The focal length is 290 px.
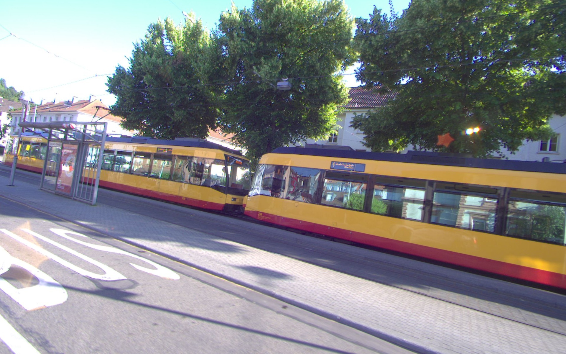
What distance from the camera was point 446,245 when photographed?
8.36 metres

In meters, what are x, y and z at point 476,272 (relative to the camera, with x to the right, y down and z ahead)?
(6.00, 2.62, 9.07)

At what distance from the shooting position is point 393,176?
9.37 metres

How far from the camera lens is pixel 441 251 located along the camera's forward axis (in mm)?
8435

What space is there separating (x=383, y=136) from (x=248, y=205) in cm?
839

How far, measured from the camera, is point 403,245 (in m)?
8.95

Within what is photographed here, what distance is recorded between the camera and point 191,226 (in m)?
9.29

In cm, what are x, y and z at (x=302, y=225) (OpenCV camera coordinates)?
(66, 143, 1074)

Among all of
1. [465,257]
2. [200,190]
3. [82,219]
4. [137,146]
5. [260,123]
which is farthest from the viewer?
[260,123]

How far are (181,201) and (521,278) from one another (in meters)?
13.0

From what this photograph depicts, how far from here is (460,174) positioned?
8.47 metres

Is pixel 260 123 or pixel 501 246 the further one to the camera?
pixel 260 123

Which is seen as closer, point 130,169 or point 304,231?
point 304,231

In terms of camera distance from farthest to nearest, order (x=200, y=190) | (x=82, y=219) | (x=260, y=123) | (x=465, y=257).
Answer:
(x=260, y=123) > (x=200, y=190) > (x=465, y=257) > (x=82, y=219)

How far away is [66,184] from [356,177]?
11152 mm

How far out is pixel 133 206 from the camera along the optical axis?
12.1 meters

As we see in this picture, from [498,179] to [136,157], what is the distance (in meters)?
16.5

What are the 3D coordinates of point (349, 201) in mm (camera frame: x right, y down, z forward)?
(2293, 562, 10247)

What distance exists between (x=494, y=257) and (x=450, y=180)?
2.27 metres

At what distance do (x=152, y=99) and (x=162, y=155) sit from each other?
7615 mm

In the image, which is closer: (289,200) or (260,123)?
(289,200)

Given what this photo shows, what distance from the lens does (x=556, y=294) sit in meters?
6.97

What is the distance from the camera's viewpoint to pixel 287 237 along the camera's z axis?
9.42 m
